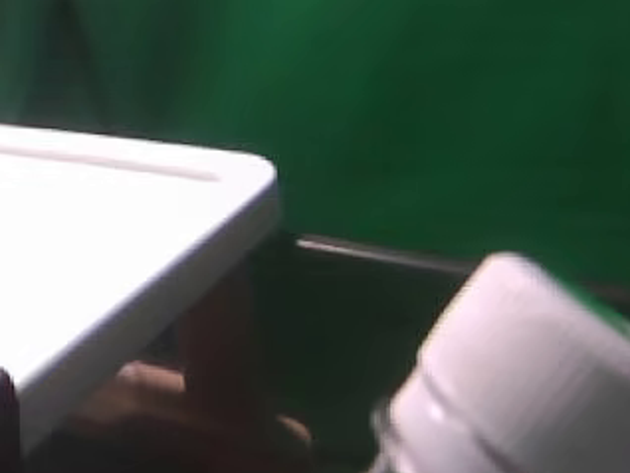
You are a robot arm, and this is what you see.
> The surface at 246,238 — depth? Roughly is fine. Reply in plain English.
Approximately 279 mm.
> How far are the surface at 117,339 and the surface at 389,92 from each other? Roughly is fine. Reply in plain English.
My estimate is 258 mm.
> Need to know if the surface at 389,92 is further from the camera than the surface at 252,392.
yep
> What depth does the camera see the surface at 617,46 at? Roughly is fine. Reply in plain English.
Maybe 399 mm.
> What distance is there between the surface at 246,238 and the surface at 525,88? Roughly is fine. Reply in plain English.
About 195 mm, straight-line.
